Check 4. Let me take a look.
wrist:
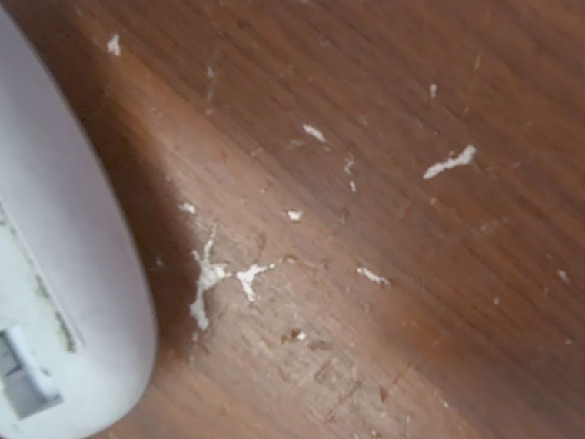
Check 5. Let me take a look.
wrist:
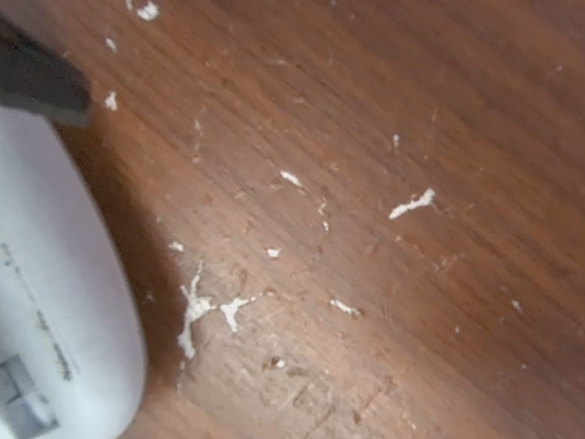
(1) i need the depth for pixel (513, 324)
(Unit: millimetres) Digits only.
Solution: 125
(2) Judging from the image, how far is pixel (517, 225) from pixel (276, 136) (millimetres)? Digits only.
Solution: 65
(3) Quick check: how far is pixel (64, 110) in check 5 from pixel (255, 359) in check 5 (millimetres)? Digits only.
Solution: 77
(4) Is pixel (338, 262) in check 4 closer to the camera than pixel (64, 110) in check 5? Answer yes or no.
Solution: no
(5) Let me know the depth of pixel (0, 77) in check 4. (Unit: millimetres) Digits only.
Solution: 116
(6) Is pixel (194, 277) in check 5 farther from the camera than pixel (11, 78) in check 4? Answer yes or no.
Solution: yes
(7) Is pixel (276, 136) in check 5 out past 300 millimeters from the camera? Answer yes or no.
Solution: no
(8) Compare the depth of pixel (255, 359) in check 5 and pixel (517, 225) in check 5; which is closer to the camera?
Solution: pixel (517, 225) in check 5
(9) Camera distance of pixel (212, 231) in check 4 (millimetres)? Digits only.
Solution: 135
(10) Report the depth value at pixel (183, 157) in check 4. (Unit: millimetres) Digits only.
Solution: 133
